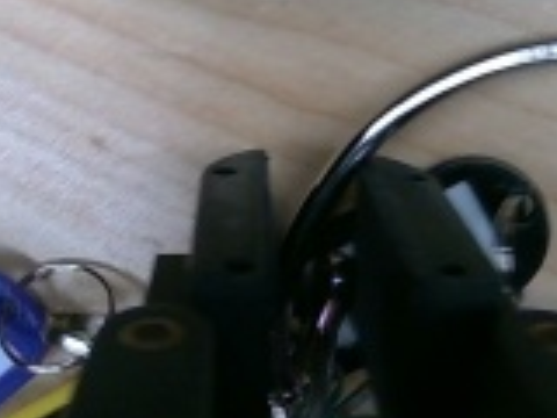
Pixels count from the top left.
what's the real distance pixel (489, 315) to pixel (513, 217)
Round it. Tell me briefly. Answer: In the real scene, pixel (489, 315) and pixel (513, 217) are separated by 4 centimeters, point to point.
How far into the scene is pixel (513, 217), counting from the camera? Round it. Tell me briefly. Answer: In camera coordinates, pixel (513, 217) has a depth of 11 centimeters.
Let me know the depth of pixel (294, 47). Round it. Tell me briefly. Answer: The distance between the lens and pixel (294, 47) is 11 centimeters.
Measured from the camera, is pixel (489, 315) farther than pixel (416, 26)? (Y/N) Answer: N
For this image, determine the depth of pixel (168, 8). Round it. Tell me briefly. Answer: Relative to the camera, pixel (168, 8) sits at a depth of 10 centimeters.
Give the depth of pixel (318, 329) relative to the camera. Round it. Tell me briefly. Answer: Pixel (318, 329) has a depth from the camera of 9 centimeters.
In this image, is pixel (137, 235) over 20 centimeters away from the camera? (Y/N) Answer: N
